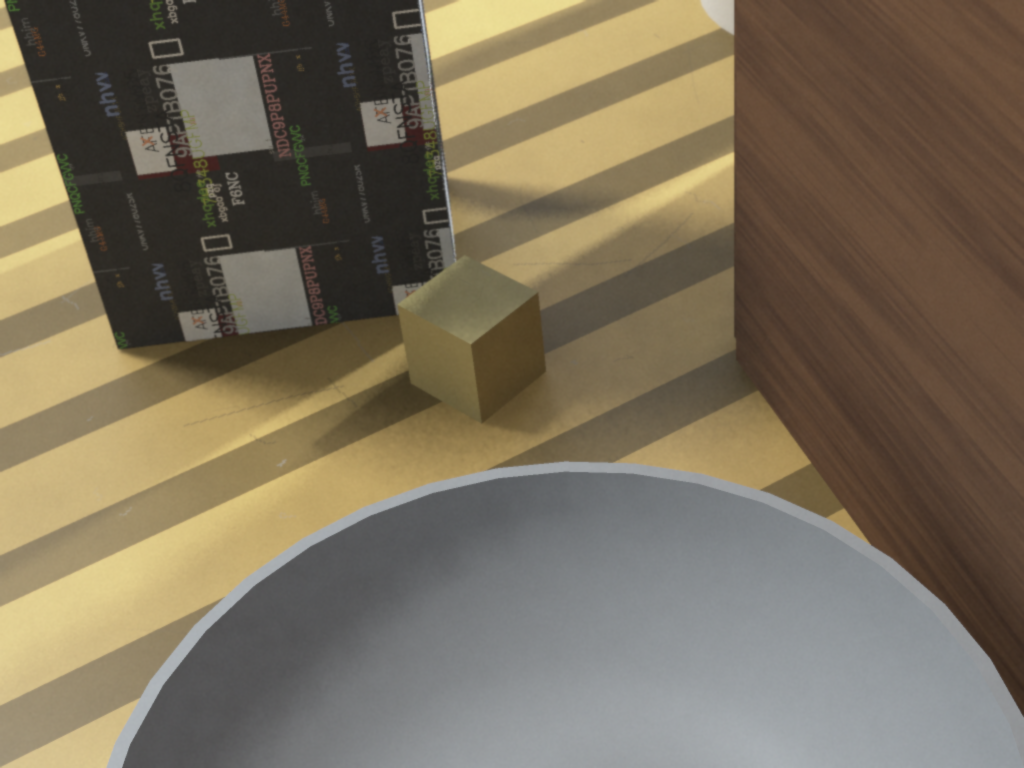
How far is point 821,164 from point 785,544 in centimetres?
8.0

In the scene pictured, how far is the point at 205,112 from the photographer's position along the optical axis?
1.359 feet

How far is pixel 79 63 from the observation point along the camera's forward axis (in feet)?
1.319

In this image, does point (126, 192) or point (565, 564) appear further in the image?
point (126, 192)

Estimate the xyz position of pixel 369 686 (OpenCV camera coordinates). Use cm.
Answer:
(-3.0, 6.3, 35.1)

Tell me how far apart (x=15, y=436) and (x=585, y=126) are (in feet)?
0.653

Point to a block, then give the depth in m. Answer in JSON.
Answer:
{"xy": [473, 338], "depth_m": 0.411}

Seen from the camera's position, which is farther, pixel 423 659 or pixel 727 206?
pixel 727 206

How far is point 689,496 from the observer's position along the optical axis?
0.352 m

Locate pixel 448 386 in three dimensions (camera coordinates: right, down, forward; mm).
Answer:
(-16, 1, 429)

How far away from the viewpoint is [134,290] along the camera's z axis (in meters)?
0.449

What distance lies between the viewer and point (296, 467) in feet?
1.385

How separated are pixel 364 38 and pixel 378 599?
0.454 ft

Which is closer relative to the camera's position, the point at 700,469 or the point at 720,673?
the point at 720,673

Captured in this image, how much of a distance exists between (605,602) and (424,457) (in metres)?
0.080

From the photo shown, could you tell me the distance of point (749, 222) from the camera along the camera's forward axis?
0.399m

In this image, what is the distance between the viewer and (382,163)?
0.429 metres

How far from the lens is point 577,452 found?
1.368 feet
